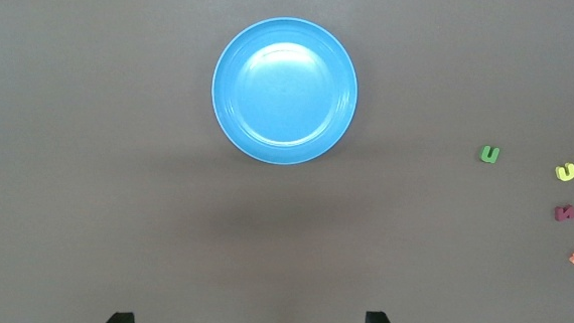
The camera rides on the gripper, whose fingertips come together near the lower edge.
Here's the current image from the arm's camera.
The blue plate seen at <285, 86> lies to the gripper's right.
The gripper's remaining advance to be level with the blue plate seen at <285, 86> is 15.5 in.
